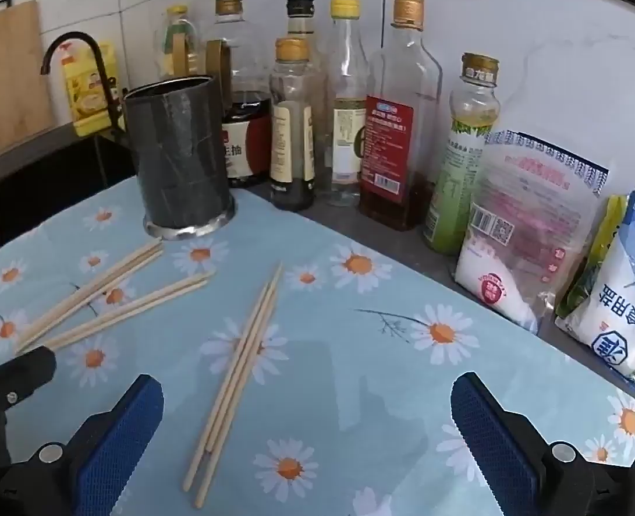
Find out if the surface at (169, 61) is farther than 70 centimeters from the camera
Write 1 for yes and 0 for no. 0
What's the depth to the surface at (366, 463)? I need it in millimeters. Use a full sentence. Relative to the camera, the surface at (366, 463) sits at a depth of 196 millimeters.
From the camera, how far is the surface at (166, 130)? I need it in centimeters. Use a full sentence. In this image, the depth of the surface at (166, 130) is roughly 30.7 centimeters.
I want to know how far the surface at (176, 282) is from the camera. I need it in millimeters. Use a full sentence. Seen from the camera, the surface at (176, 282) lies at a depth of 322 millimeters.
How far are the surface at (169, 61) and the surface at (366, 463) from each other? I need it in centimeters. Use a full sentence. distance from the surface at (169, 61) to the surface at (366, 463) is roughly 64.1 centimeters
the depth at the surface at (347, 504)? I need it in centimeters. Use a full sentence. Measured from the camera, the surface at (347, 504) is 17.4 centimeters away.
